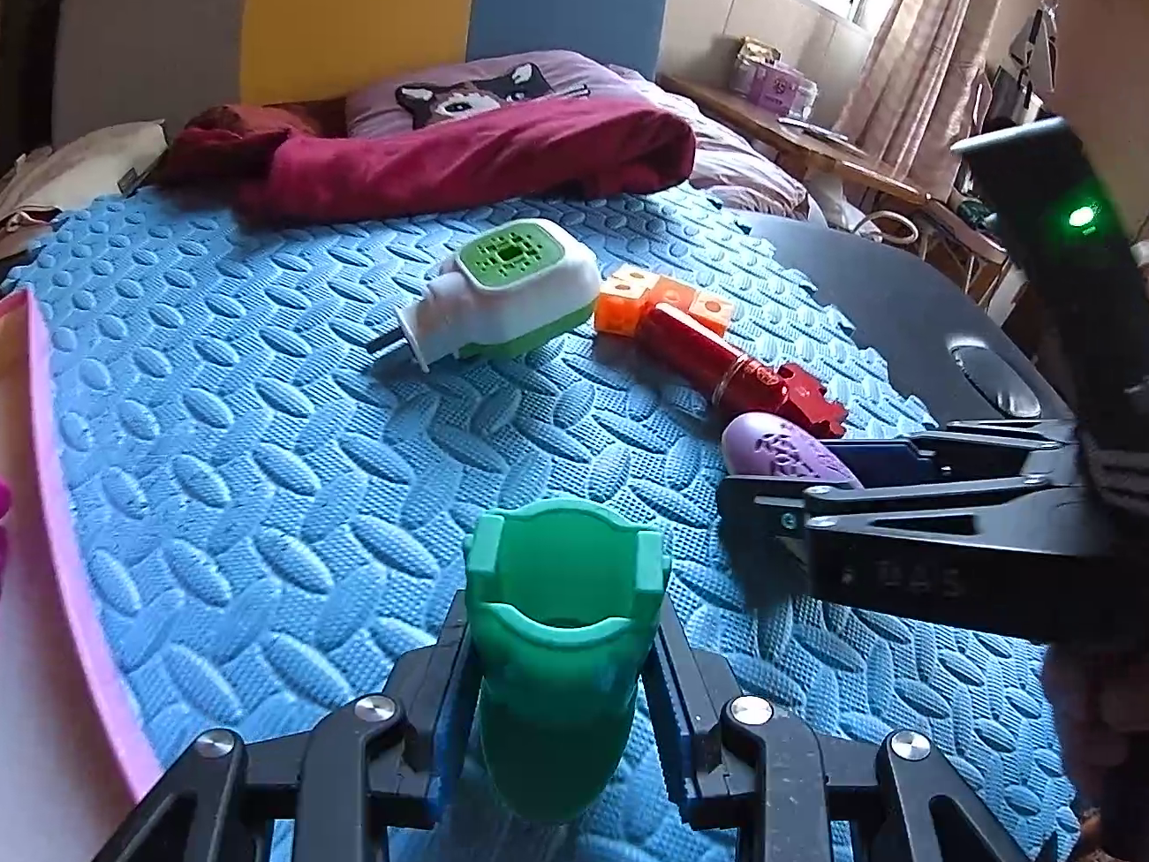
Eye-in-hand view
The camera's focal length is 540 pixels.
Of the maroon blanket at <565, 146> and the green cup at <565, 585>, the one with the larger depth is the maroon blanket.
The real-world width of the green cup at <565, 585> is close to twenty-eight millimetres.
